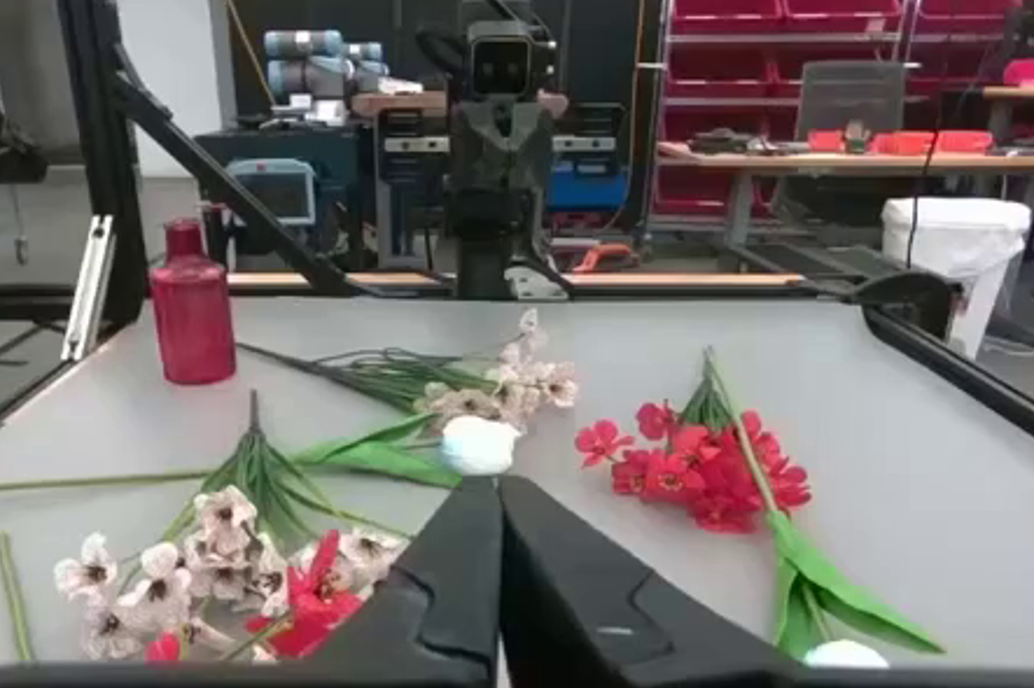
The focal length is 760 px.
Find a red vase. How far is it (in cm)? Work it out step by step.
Position in the image: (187, 281)
Opposite edges: (180, 219), (202, 383)
Span in pixels = √((202 - 180)² + (383 - 219)²) = 165 px
True span ≈ 12.9 cm
Depth = focal length · true span / span in pixels = 760 · 12.9 / 165 = 59.4 cm
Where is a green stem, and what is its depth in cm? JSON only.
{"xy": [8, 558], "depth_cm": 38.6}
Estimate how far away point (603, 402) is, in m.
0.56
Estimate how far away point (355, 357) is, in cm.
63.1
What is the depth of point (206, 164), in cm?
71.1
